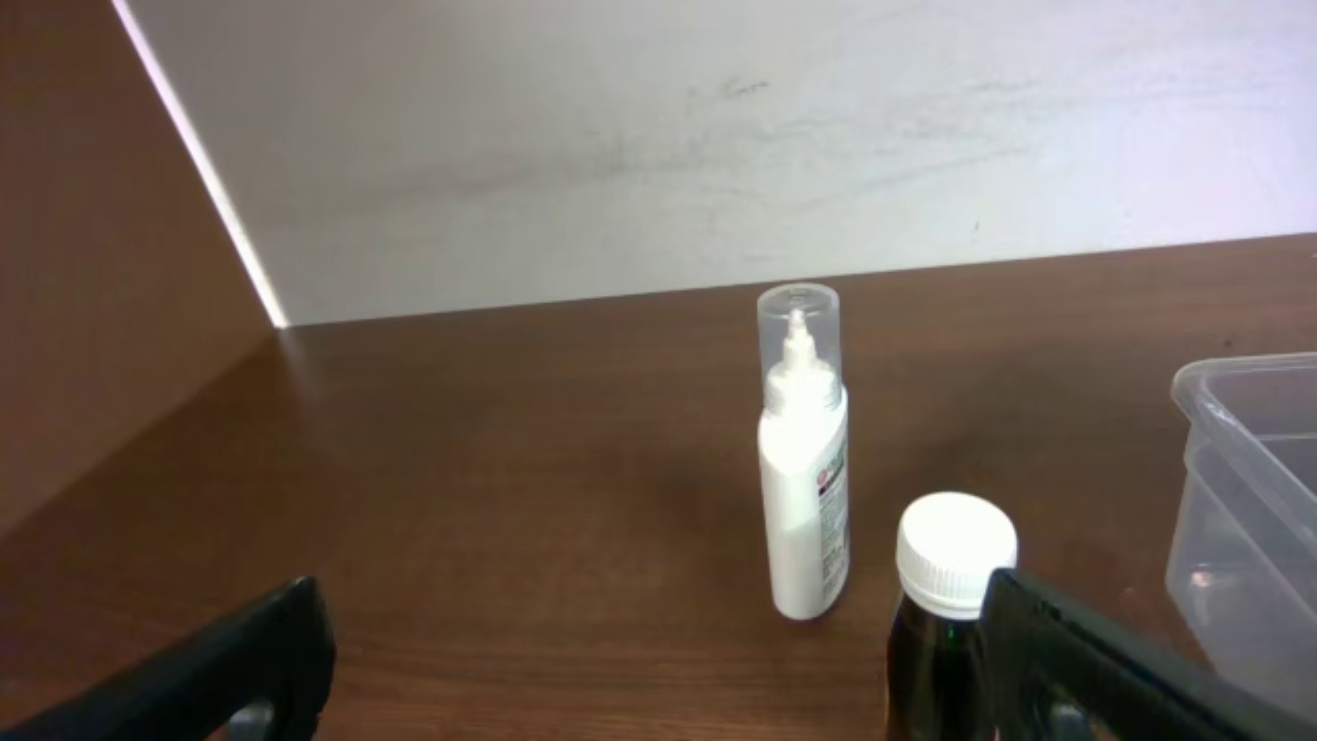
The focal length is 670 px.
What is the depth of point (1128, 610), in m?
0.27
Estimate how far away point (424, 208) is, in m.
0.66
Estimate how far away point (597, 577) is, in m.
0.34
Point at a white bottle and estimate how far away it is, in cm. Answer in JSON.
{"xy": [803, 420], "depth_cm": 24.5}
